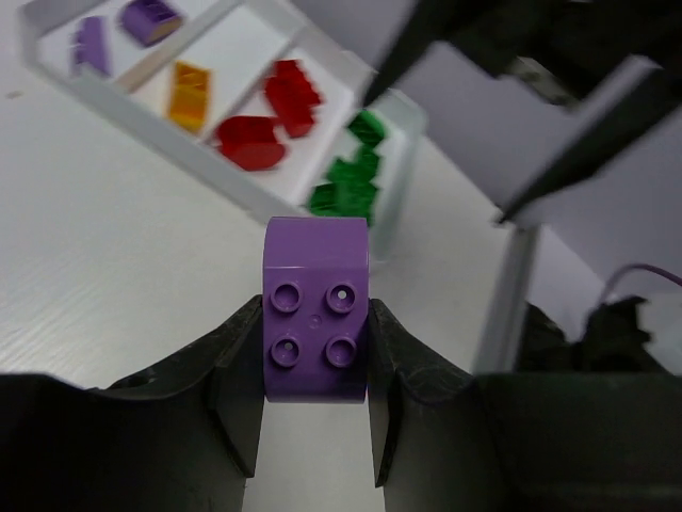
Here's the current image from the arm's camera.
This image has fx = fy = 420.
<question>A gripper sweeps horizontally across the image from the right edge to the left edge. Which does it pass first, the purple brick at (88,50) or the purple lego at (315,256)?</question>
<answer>the purple lego</answer>
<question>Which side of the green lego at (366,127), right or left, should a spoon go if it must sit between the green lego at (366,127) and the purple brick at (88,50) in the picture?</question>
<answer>left</answer>
